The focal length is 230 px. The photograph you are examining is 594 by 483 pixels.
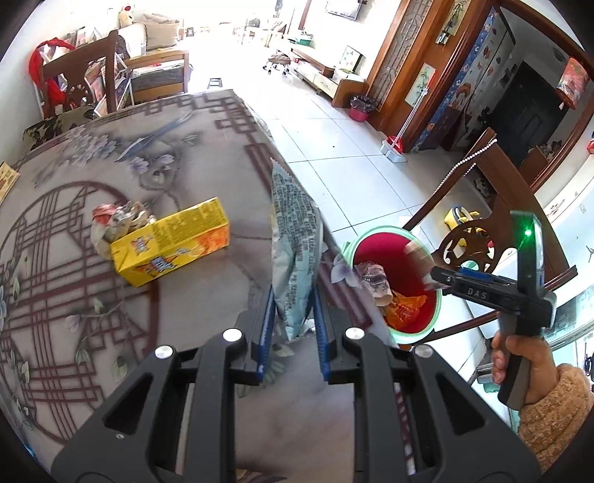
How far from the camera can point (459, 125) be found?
2.136 metres

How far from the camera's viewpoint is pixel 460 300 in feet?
4.160

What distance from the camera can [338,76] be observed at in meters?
2.094

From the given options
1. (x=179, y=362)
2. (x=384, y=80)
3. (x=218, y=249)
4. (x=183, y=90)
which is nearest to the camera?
(x=179, y=362)

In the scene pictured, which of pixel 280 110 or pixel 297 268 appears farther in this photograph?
pixel 280 110

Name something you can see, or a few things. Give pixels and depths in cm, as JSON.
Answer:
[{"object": "foil packet", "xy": [295, 245], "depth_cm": 11.0}, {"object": "counter", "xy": [193, 156], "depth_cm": 35.2}, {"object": "yellow box", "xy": [175, 242], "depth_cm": 20.5}]

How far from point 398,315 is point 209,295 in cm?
41.2

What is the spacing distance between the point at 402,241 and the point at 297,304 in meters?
0.451

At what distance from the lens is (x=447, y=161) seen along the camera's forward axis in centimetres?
239.0

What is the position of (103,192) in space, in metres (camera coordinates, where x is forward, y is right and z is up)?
(0.271, -0.313, 0.067)

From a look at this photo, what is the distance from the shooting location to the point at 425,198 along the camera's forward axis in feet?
5.798

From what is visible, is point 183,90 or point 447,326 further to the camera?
point 183,90

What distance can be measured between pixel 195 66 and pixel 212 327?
343.4cm

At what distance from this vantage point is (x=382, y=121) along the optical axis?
2127 millimetres

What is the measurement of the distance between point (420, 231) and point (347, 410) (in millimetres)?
1608

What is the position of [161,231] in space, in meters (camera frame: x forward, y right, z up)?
(0.205, -0.137, 0.002)

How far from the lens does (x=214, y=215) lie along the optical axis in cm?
23.0

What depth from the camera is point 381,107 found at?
6.763 feet
